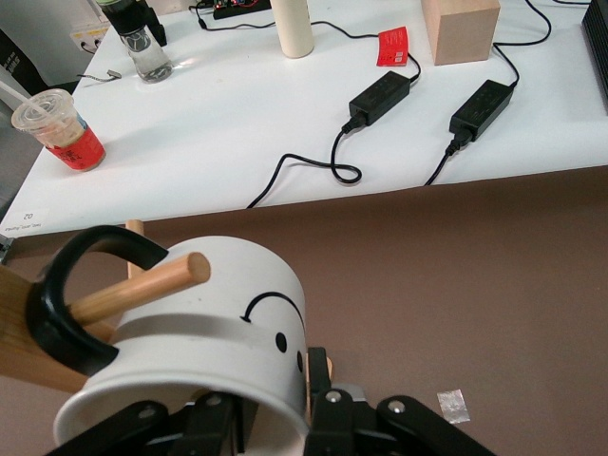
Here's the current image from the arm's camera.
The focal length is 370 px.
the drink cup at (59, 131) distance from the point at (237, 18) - 52cm
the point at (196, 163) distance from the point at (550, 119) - 57cm
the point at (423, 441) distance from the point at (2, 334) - 13cm
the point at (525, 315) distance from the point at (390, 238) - 17cm
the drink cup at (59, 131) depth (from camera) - 60cm
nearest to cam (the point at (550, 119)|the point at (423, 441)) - the point at (423, 441)
